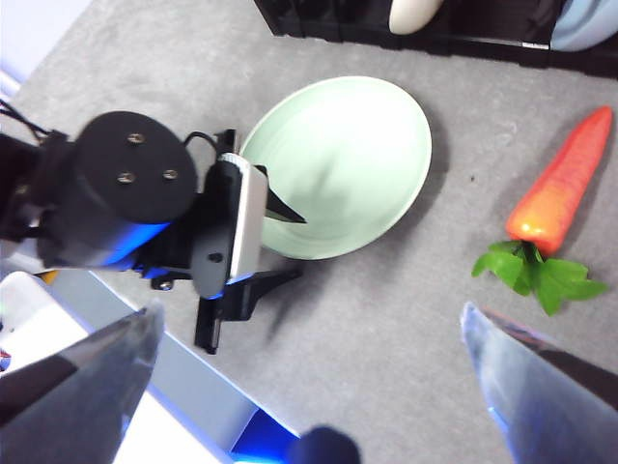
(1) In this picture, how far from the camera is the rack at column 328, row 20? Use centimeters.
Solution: 49.3 cm
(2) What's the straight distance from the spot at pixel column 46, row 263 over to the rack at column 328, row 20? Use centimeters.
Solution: 39.3 cm
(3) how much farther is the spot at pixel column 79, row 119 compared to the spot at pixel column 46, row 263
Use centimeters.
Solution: 40.1 cm
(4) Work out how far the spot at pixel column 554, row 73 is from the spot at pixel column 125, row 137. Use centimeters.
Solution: 36.5 cm
